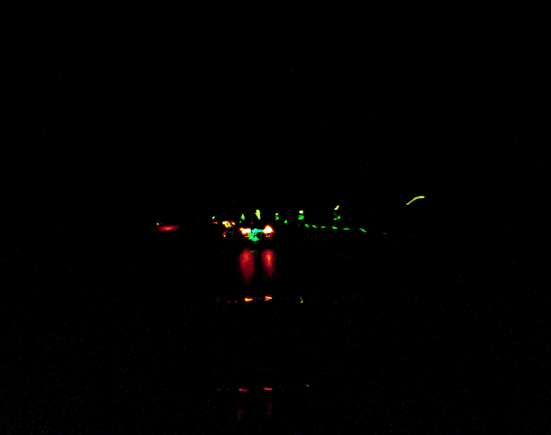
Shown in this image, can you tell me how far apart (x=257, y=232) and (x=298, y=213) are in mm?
14123

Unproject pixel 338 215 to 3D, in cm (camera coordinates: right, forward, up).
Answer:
(488, 1690, 5)

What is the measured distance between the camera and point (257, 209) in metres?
39.3

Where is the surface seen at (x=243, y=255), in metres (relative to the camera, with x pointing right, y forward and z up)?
(-1.66, 9.54, -1.78)

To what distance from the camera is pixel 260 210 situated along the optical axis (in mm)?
39362

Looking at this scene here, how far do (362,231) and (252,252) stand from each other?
684 cm

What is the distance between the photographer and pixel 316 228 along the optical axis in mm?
19784

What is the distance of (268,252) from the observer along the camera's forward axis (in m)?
10.6

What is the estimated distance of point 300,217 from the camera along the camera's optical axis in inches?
973

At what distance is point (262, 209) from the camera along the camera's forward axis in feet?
129

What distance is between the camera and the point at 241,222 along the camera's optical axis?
4604 centimetres

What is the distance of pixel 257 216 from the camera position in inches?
1547

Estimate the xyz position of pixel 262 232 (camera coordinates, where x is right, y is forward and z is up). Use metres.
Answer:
(-0.93, 11.12, -0.83)

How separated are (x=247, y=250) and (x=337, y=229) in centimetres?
832

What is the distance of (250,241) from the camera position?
10.9m
